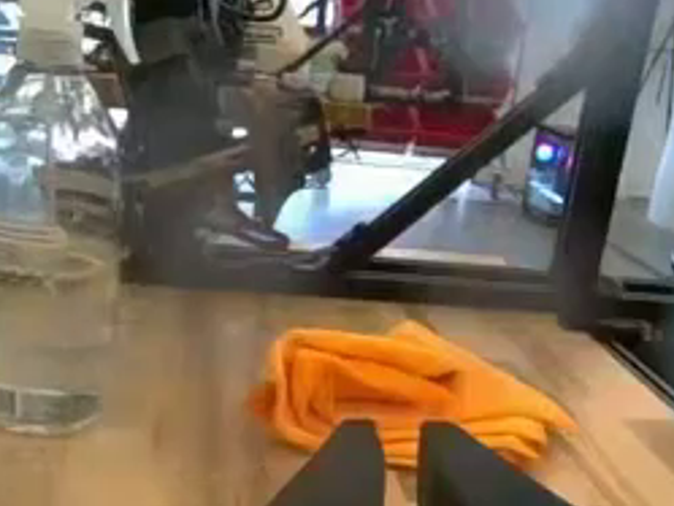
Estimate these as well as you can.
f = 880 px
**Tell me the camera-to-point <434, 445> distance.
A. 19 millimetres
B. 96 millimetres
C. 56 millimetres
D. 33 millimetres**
B

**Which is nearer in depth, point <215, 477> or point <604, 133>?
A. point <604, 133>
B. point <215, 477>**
B

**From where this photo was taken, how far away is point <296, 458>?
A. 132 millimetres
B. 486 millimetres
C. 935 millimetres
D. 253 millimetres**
B

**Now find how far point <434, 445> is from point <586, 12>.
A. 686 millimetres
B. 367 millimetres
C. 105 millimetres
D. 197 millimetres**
A

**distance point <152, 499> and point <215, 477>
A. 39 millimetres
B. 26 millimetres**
A

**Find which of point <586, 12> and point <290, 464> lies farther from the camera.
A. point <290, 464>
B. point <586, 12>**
B

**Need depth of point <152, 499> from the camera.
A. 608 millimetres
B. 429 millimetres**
B

